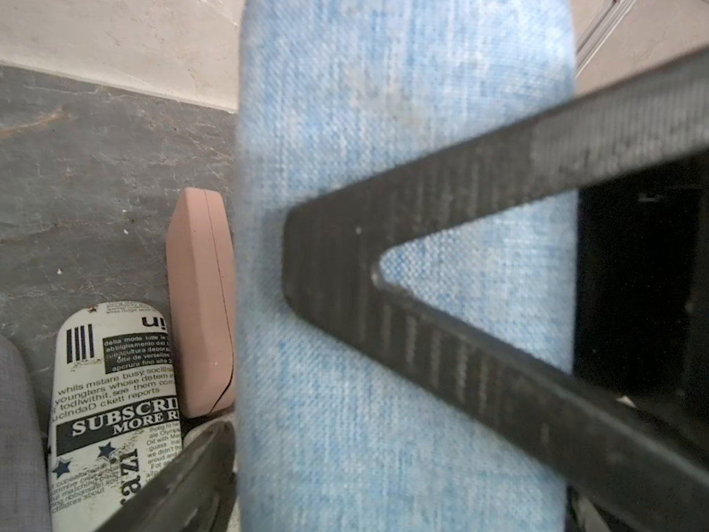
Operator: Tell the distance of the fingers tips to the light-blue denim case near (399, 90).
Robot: 0.081 meters.
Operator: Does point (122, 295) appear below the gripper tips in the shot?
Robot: No.
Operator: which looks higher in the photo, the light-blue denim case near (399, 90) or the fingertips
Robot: The light-blue denim case near (399, 90).
